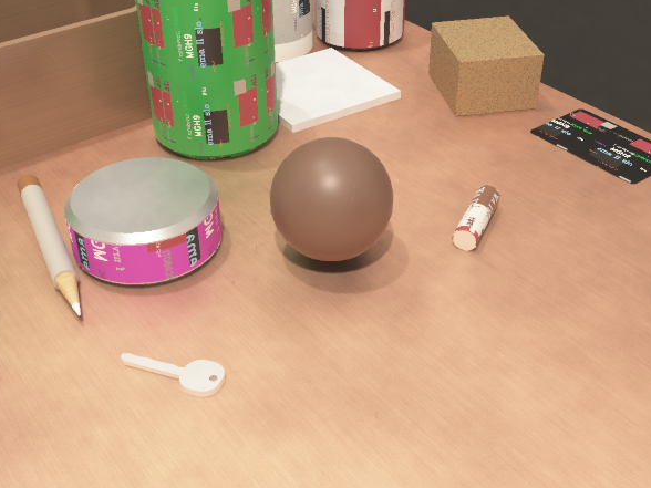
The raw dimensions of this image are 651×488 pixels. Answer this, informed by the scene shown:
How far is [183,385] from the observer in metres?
0.411

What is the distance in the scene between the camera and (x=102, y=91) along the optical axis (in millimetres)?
596

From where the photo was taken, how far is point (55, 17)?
2.188ft

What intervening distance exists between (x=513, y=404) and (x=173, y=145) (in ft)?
0.949

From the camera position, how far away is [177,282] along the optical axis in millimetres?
479

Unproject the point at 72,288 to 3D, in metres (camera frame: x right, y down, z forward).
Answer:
(-0.133, 0.023, 0.459)

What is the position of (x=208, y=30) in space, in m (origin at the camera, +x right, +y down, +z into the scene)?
(-0.070, -0.127, 0.524)

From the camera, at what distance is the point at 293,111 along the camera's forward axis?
0.623m

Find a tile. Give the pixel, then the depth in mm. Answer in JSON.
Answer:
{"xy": [326, 89], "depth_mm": 651}

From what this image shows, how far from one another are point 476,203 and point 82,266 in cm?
22.6

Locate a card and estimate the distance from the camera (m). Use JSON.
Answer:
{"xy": [608, 145], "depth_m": 0.591}

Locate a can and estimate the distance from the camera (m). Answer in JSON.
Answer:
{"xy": [143, 220], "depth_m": 0.465}

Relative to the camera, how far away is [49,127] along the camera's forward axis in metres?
0.584

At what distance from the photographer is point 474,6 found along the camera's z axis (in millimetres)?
1124

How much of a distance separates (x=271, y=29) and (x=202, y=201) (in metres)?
0.143

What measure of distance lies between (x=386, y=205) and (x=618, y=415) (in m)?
0.153

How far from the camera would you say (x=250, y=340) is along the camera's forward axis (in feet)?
1.448
